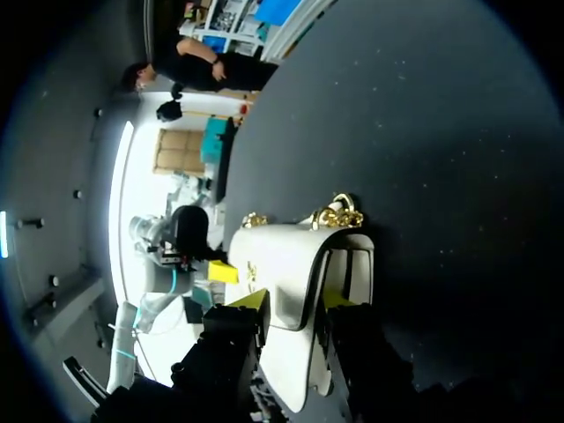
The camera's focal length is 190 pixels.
**0.2 metres — is pixel column 276, row 340 closer than that to the camera?
(A) No
(B) Yes**
B

**From the camera's point of view, is pixel column 163, row 201 more than 5.8 metres away?
(A) Yes
(B) No**
B

**Compare the depth of pixel column 202, row 125 and pixel column 423, row 223. Which is farther?
(A) pixel column 202, row 125
(B) pixel column 423, row 223**
A

**Which is nearer in depth, pixel column 401, row 168 or pixel column 343, row 157?
(A) pixel column 401, row 168
(B) pixel column 343, row 157**
A

**Please estimate how far pixel column 423, row 223 lies from pixel column 343, row 157.
(A) 0.136 metres
(B) 0.354 metres
(C) 0.084 metres
(D) 0.219 metres**
C

**Distance from pixel column 202, row 125 to pixel column 276, row 340?
(A) 11.465 metres
(B) 1.950 metres
(C) 3.520 metres
(D) 6.353 metres**
C

**I want to know how far pixel column 411, row 208 is from the camera.
(A) 0.389 metres
(B) 0.088 metres
(C) 0.185 metres
(D) 0.815 metres**
B

**How far is it from pixel column 411, row 208 over to pixel column 163, row 201?
(A) 3.340 metres
(B) 1.930 metres**
A

